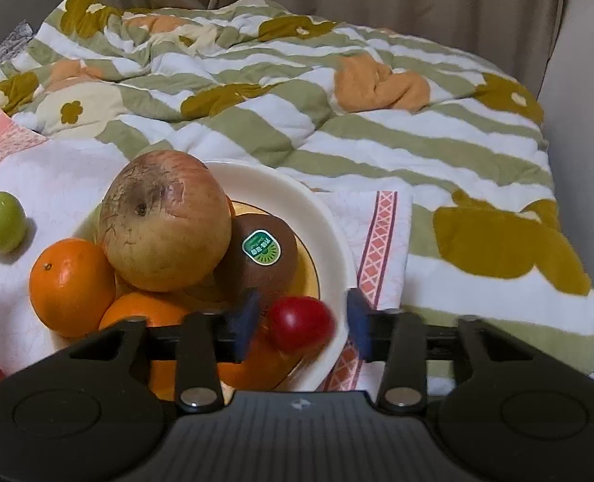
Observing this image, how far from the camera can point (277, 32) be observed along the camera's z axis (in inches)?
35.47

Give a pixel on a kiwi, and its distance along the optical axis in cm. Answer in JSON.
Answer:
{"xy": [262, 254], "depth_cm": 19.3}

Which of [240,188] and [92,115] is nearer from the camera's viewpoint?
[240,188]

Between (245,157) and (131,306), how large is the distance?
1.393 ft

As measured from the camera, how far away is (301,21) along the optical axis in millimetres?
957

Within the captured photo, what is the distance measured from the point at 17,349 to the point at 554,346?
0.496m

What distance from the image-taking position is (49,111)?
0.657 m

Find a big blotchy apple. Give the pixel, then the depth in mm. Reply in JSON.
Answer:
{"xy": [167, 221], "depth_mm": 147}

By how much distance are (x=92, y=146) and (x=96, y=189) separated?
1.403ft

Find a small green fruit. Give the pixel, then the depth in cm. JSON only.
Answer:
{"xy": [1, 221], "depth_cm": 21.5}

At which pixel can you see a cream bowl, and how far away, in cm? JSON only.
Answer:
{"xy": [332, 226], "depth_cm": 21.7}

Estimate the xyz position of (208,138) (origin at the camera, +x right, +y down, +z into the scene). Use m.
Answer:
(-0.145, -0.167, 0.543)

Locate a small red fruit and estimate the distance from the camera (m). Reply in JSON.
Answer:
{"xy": [302, 323], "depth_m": 0.151}

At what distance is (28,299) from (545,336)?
488 mm

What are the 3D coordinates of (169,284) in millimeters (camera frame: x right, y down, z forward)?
(-61, 22, 158)

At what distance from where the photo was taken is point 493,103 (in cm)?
68.6

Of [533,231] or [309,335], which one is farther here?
[533,231]

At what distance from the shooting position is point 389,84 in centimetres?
68.0

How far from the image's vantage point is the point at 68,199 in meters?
0.279

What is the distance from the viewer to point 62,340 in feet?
0.559

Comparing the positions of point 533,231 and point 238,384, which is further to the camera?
point 533,231

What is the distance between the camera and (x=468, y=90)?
70.3 centimetres
